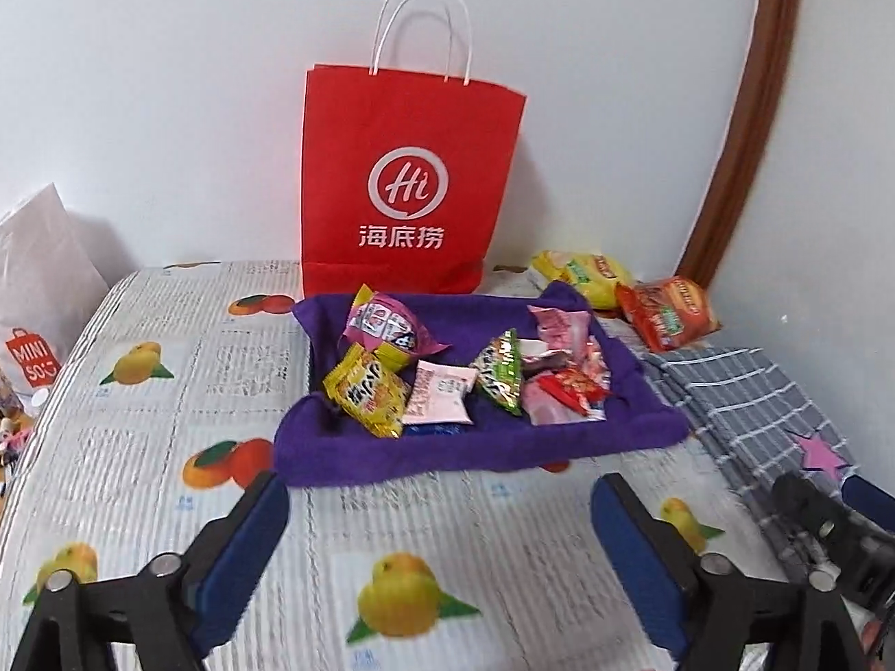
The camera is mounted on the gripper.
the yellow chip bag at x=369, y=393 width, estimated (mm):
67
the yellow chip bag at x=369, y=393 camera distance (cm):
32.3
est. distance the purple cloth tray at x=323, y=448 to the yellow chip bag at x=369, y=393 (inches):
2.3
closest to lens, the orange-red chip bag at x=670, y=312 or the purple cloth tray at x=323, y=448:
purple cloth tray
